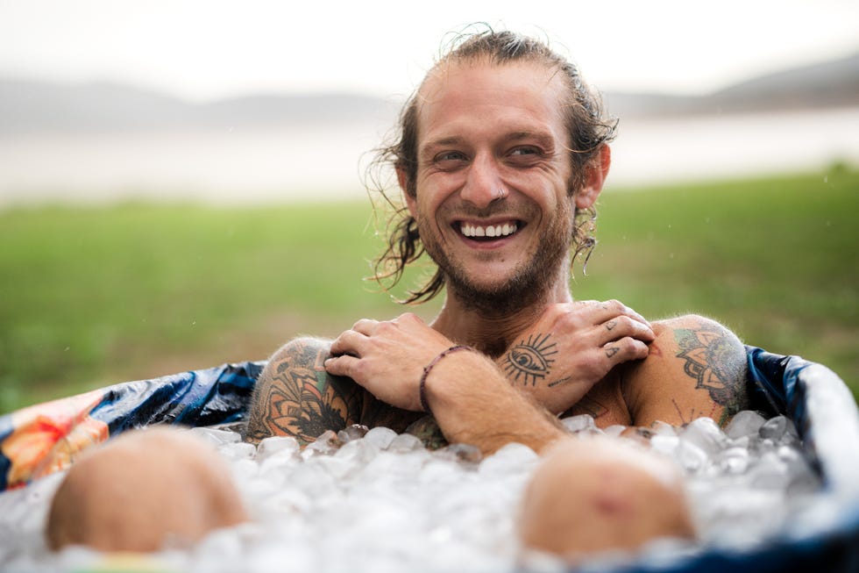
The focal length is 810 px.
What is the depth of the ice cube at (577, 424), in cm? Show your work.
Edges: (562, 424), (595, 423)
Real span ~ 9.4 cm
Apparent span = sqrt((595 - 562)**2 + (424 - 423)**2) = 33 px
Depth = focal length * real span / apparent span = 810 * 9.4 / 33 = 230.7 cm
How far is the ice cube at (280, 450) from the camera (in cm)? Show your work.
Edges: (254, 453), (300, 449)
Real span ~ 13.0 cm
Apparent span = sqrt((300 - 254)**2 + (453 - 449)**2) = 46 px
Depth = focal length * real span / apparent span = 810 * 13.0 / 46 = 228.9 cm
